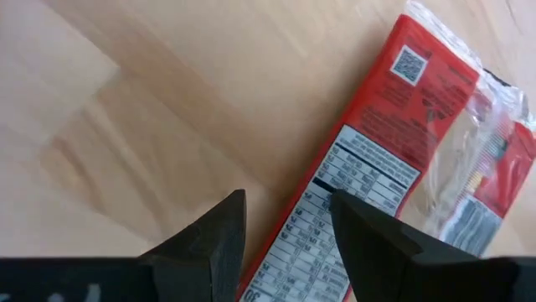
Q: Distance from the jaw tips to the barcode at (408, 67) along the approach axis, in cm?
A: 1.3 centimetres.
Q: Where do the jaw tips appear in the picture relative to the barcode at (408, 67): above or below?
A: Below.
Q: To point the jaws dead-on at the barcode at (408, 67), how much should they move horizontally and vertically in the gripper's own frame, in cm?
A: 4.5 centimetres to the right and 5.0 centimetres up.
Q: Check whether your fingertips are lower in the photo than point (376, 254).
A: No.
